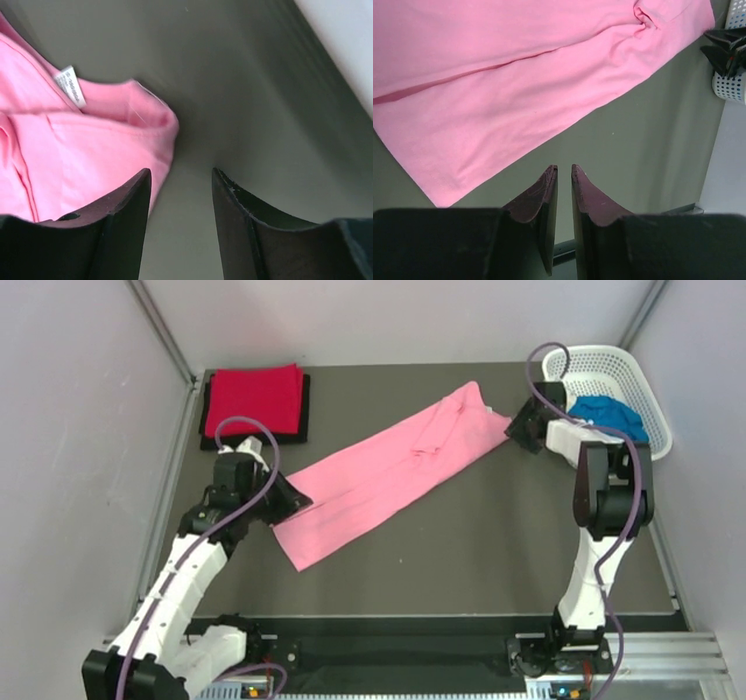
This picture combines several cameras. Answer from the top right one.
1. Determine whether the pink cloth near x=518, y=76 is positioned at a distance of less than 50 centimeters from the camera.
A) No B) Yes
B) Yes
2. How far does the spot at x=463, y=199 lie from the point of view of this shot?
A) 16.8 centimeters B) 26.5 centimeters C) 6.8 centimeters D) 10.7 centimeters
B) 26.5 centimeters
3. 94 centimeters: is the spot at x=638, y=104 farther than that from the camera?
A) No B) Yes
A) No
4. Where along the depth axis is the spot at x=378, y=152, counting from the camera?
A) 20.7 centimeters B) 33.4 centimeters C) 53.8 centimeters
A) 20.7 centimeters
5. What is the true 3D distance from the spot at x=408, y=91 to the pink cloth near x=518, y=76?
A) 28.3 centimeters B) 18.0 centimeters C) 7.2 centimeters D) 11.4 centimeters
D) 11.4 centimeters
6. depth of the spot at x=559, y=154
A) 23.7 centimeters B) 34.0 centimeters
B) 34.0 centimeters
